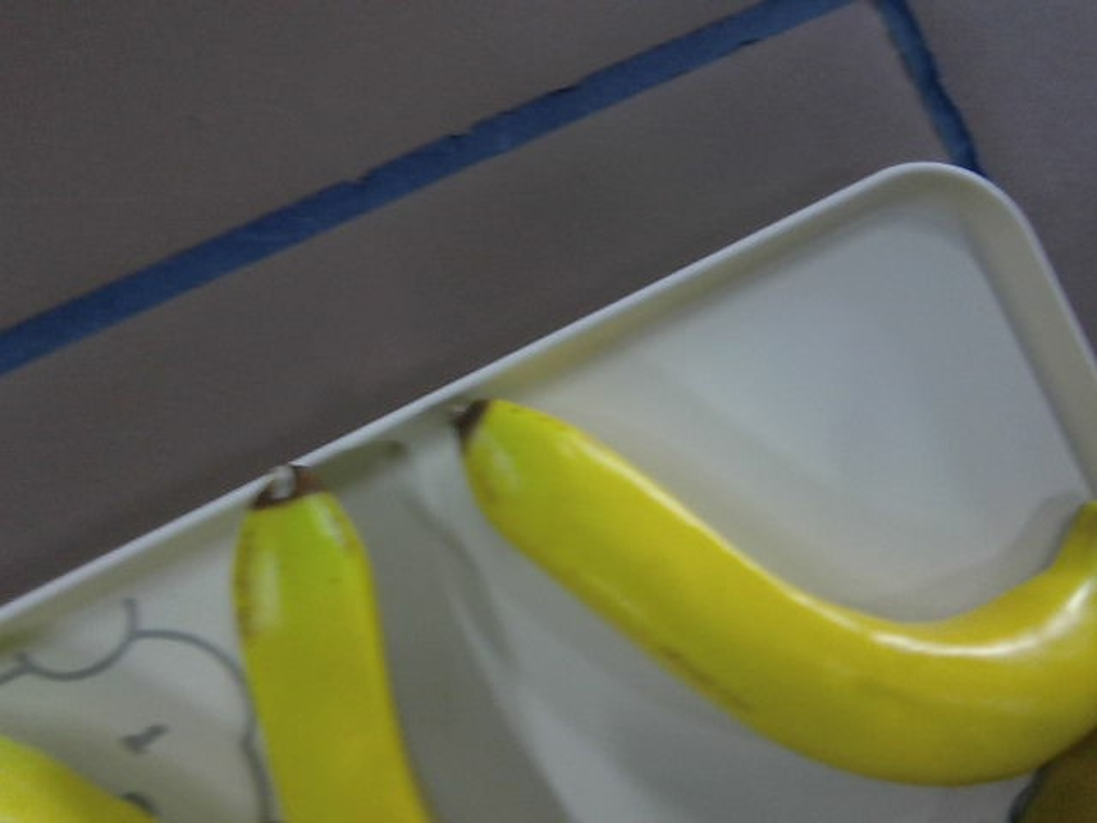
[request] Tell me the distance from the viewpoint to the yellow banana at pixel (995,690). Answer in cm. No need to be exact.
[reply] 20
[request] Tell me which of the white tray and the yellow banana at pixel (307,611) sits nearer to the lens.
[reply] yellow banana
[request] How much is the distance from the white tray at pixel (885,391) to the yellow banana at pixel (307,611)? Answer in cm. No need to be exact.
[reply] 17
